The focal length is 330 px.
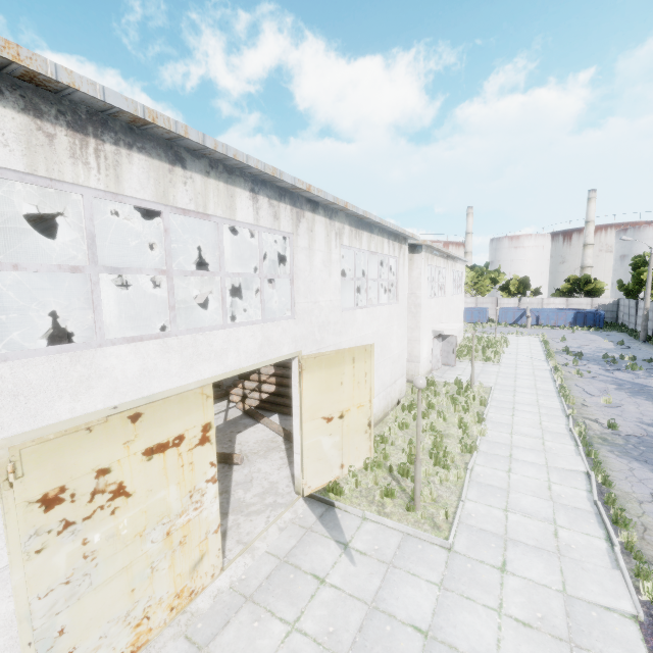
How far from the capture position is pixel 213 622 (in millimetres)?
5598

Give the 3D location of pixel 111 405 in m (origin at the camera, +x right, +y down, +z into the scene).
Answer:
(-3.00, 1.10, 4.56)

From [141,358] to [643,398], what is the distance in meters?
21.9

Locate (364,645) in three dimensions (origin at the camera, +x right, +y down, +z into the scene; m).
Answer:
(0.61, 5.09, 5.21)

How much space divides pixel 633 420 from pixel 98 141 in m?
19.4

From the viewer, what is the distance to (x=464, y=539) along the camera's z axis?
7367 millimetres

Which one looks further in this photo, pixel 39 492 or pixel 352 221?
pixel 352 221

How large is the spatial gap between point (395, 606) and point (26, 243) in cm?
2090

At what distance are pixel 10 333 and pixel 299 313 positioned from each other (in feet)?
53.5

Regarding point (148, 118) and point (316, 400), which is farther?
point (316, 400)

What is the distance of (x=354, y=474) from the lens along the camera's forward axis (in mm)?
9570

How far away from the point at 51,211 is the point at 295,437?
1236cm

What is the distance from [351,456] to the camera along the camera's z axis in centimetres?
979

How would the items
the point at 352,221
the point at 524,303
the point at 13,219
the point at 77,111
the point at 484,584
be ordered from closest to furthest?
the point at 77,111 → the point at 484,584 → the point at 352,221 → the point at 13,219 → the point at 524,303

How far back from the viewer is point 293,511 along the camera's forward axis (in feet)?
27.1

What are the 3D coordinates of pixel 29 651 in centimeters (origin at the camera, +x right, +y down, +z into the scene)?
(-352, 385, 386)

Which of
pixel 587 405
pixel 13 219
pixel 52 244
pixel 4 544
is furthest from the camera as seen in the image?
pixel 52 244

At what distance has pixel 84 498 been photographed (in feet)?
14.1

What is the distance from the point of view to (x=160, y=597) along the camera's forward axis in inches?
209

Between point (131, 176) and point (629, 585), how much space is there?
10949 millimetres

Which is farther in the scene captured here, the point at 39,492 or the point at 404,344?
the point at 404,344

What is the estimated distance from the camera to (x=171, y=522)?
17.8 ft

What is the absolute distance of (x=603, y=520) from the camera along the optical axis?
7.80 m
